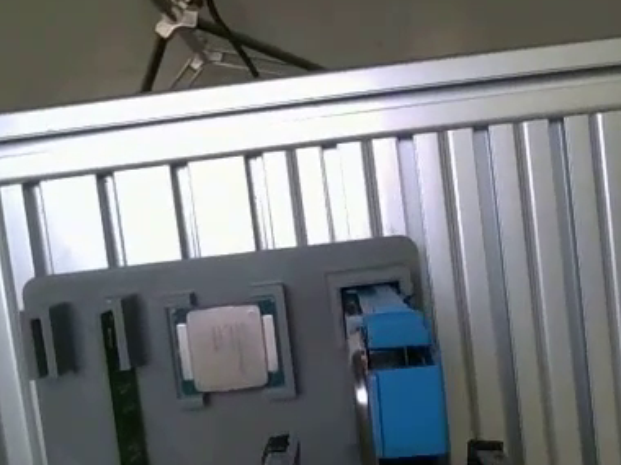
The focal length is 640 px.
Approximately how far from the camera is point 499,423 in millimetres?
336

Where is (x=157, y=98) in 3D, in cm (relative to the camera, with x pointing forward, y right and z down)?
(34.1, -7.9, -7.0)

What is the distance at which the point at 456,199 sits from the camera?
33.7cm

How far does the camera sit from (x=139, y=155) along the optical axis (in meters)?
0.342

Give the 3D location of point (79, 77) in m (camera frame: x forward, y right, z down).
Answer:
(1.130, -0.397, -0.266)

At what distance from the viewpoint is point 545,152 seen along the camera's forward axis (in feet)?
1.099

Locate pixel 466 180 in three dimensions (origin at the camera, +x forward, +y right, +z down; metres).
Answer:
(0.336, 0.083, -0.027)

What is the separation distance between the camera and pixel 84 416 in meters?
0.336

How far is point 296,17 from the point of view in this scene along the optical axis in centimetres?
111.7

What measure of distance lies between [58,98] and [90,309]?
2.972 feet

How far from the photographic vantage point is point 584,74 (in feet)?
1.110

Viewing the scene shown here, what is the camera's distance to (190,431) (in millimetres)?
334

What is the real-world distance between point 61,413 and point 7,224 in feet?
0.342

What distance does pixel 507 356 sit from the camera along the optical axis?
337 millimetres

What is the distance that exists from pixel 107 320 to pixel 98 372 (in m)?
0.041

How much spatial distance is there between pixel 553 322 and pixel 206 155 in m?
0.204

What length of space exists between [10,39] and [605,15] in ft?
3.388

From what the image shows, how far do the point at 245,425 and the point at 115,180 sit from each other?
0.146 meters
